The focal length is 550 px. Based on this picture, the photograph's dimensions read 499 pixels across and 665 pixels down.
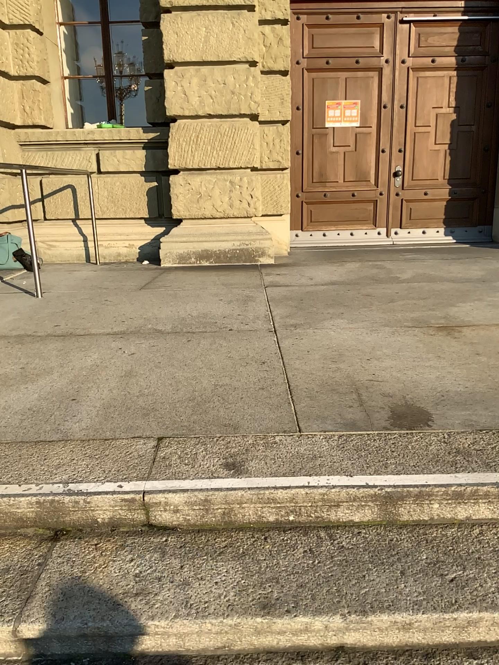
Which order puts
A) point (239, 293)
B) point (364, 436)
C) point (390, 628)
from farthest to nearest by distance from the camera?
point (239, 293) → point (364, 436) → point (390, 628)

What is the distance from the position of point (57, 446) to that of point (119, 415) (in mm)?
279

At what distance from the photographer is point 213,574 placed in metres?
1.38

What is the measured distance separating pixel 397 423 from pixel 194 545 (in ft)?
2.70

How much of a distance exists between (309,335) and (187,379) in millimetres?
892

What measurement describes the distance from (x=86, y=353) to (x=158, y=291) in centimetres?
161

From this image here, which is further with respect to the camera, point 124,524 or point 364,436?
point 364,436

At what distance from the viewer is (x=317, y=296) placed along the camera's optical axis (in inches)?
157

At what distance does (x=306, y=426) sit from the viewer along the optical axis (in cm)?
190

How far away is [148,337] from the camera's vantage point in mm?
3035

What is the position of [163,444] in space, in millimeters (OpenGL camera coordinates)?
(-276, -388, -1794)

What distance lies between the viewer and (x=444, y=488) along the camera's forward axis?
1.56 metres

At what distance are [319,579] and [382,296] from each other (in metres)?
2.79

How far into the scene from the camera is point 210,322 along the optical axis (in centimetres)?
334

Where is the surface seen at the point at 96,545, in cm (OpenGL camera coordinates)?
(-41, -60, -150)

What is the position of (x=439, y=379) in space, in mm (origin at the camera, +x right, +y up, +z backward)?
(798, -226, -2305)

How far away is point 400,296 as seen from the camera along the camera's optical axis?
389 cm

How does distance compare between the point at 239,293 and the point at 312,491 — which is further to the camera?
the point at 239,293

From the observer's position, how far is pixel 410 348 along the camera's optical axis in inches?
108

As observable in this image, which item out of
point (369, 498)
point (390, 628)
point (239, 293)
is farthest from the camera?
point (239, 293)

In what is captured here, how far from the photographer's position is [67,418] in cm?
200

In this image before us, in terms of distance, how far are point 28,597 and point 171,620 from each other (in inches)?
13.8

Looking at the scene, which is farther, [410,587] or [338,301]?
[338,301]
